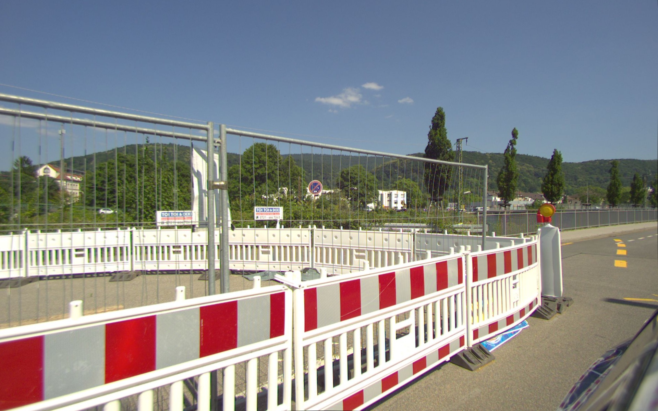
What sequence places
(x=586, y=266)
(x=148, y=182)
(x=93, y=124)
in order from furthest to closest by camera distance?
1. (x=148, y=182)
2. (x=586, y=266)
3. (x=93, y=124)

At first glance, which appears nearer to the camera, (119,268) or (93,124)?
(93,124)

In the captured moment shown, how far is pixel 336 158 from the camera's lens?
2.79 meters

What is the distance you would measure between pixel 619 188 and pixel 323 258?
3651 centimetres

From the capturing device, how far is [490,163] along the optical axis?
425 cm

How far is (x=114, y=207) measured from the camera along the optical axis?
14063mm

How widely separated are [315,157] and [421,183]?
49.6 inches

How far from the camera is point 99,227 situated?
5.99ft

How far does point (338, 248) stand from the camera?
7142 mm

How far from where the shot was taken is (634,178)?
123 ft

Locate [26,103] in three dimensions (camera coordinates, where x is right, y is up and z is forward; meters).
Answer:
(-1.45, 0.46, 1.65)

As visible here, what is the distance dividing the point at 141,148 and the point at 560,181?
2664 centimetres

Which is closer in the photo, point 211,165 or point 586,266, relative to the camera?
point 211,165

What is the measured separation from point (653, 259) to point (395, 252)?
27.7 ft

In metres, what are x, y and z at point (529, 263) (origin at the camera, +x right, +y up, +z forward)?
(5.63, -1.63, 9.33)

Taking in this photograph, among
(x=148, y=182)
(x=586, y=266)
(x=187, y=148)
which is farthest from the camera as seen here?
(x=148, y=182)

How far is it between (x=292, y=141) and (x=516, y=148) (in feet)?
71.5

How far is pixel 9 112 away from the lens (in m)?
1.72

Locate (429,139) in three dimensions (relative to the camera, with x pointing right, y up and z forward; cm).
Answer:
(505, 287, 1634)

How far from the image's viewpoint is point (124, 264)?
7.91 m

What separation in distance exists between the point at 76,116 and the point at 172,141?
19.8 inches

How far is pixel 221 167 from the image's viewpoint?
2.67 metres

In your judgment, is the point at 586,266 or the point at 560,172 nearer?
the point at 586,266
